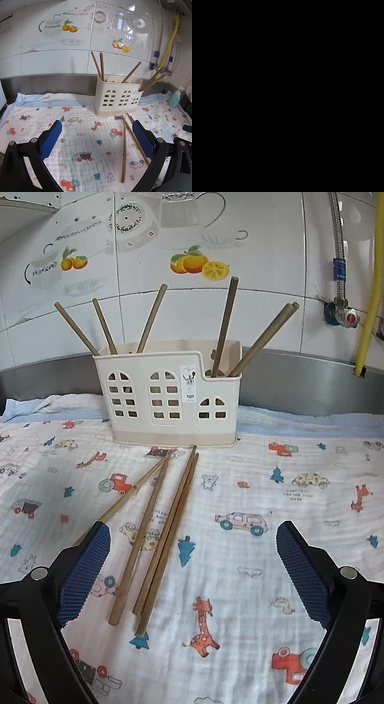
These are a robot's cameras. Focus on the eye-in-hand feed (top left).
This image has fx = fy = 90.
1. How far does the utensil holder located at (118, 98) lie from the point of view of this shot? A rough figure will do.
Approximately 31 centimetres
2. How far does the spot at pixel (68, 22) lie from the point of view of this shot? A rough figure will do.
Approximately 27 centimetres
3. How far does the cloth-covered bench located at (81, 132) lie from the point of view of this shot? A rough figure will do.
Approximately 26 centimetres
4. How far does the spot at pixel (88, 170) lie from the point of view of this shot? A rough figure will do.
Approximately 17 centimetres
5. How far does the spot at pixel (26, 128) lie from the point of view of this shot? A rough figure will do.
Approximately 23 centimetres
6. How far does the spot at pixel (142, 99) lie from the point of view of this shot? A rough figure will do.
Approximately 51 centimetres
